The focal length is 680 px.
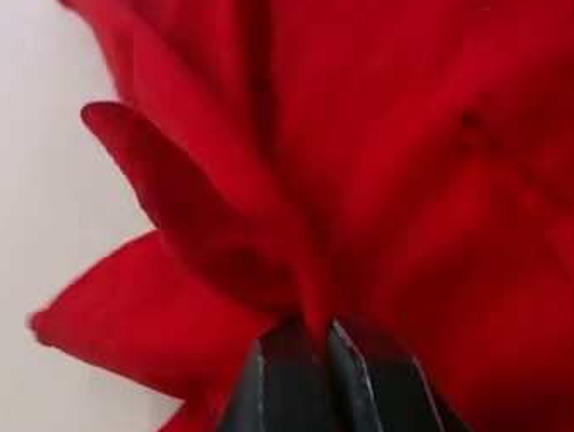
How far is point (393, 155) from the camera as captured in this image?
0.121m

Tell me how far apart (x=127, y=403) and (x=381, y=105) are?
0.092 meters

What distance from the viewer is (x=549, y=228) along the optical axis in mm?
99

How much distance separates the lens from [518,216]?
10.3cm

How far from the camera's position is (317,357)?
7.7cm

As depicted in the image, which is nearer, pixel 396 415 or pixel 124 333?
pixel 396 415

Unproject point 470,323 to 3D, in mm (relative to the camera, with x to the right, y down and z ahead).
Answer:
(27, 16, 99)

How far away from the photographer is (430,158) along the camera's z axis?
0.383 feet

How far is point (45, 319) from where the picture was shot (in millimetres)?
167

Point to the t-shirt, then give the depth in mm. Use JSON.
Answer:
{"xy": [211, 240], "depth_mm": 115}

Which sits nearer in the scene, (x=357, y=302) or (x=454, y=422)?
(x=454, y=422)

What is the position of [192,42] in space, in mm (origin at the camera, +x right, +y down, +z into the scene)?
(-28, -50, 202)

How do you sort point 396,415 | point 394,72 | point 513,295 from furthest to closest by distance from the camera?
point 394,72
point 513,295
point 396,415

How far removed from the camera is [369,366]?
0.243 ft

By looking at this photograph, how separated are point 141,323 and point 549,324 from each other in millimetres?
75

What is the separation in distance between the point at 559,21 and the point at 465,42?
0.017 meters

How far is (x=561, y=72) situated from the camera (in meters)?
0.110
